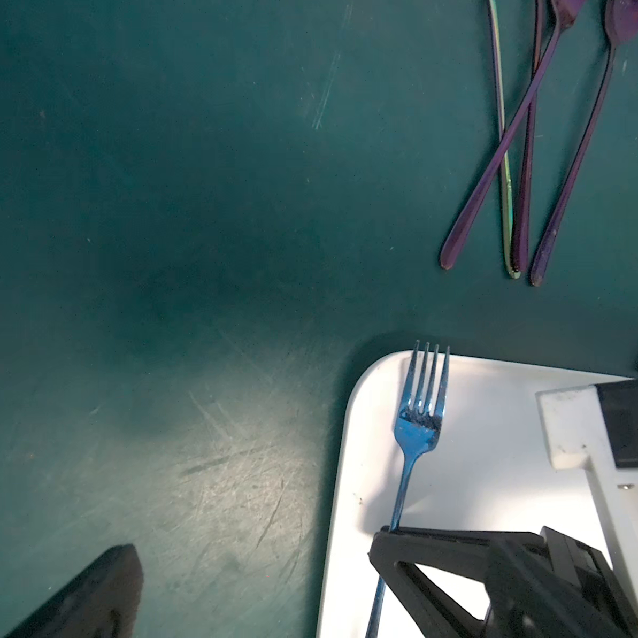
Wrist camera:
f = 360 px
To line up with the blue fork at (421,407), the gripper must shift right.
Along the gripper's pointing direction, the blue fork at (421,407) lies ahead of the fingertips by four inches.
